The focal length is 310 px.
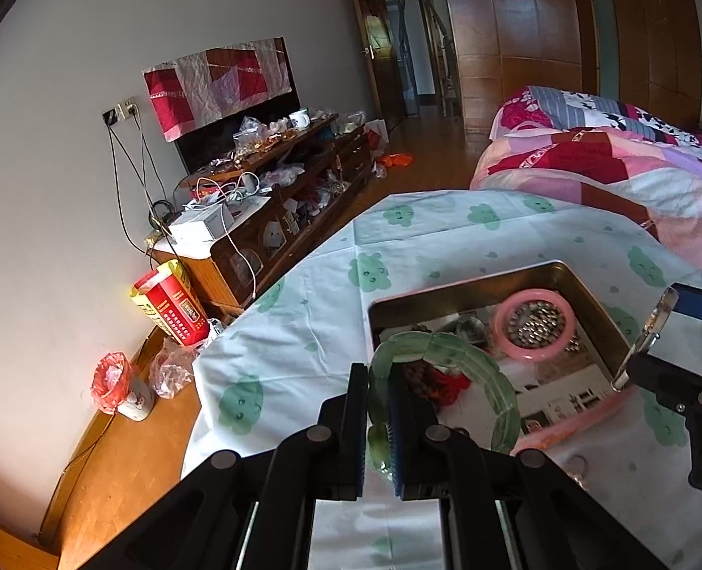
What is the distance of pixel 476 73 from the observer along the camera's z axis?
2.216 meters

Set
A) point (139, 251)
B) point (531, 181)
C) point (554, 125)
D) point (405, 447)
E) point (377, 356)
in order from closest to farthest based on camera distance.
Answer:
point (405, 447) < point (377, 356) < point (531, 181) < point (554, 125) < point (139, 251)

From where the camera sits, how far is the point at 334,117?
60.73 inches

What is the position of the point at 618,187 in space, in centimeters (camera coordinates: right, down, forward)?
(62.0, -23.8, 49.6)

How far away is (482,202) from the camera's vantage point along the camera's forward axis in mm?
421

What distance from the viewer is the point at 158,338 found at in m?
1.250

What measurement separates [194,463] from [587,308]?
381 millimetres

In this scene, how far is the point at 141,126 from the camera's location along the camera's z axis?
98.4cm

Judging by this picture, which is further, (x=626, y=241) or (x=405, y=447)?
(x=626, y=241)

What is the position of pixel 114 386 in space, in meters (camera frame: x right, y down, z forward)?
(-0.881, 0.360, 0.847)

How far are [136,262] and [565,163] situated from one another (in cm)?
160.4

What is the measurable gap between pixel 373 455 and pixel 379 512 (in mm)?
111

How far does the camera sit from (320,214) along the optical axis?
157.6cm

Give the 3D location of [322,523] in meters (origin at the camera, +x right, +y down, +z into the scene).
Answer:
(-0.023, 0.160, 0.163)

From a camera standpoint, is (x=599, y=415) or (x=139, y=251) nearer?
(x=599, y=415)

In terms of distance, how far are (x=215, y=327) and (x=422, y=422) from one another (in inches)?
49.64

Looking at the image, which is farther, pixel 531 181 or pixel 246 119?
pixel 246 119

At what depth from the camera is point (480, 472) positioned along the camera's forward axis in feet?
0.196

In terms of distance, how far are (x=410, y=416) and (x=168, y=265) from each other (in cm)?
132.3

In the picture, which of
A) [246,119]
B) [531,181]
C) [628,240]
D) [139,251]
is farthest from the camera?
[246,119]

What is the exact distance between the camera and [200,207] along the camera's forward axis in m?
1.058

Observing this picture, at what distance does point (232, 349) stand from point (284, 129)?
130.1cm

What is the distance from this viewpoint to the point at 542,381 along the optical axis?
212 millimetres
